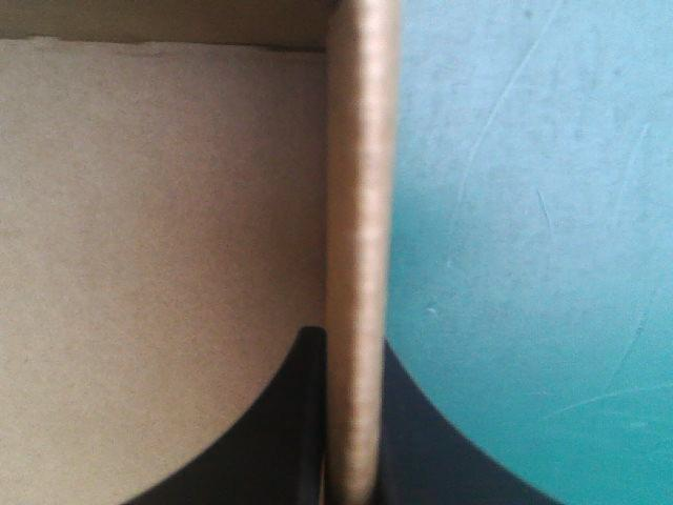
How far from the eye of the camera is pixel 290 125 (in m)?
0.148

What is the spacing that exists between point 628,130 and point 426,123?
2.36 inches

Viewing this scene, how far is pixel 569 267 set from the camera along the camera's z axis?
166 millimetres

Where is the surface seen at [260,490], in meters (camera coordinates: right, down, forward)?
(-0.009, 0.031, 0.061)

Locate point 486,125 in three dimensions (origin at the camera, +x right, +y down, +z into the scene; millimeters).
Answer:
(45, -30, 155)

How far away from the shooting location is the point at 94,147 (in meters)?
0.149

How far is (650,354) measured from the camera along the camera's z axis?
17.3 centimetres

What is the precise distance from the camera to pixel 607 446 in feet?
0.596

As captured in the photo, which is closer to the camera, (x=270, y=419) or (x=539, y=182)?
(x=270, y=419)

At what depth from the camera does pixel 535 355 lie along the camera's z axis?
0.173 m

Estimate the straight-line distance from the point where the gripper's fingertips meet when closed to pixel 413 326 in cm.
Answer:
5.4

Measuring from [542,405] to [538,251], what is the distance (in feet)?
0.179

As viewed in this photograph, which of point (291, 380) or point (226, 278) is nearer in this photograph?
point (291, 380)

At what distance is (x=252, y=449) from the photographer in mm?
72

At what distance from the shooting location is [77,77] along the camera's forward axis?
0.472 feet

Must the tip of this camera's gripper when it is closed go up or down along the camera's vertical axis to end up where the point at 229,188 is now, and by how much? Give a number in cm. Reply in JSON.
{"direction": "up", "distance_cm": 4.4}

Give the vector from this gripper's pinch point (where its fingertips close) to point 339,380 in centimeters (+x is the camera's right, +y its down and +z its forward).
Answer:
(-0.1, -0.7, -3.7)

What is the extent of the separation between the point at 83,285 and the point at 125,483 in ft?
0.239

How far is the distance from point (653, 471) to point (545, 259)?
91mm

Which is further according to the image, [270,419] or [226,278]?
[226,278]

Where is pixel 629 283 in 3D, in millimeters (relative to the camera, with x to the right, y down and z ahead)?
(94, 18, 168)

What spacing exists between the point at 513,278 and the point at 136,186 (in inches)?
4.70

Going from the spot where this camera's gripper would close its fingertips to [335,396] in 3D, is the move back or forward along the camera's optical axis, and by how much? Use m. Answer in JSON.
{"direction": "back", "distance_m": 0.036}

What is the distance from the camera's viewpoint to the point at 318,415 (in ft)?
0.275

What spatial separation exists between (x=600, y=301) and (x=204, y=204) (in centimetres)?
12.9
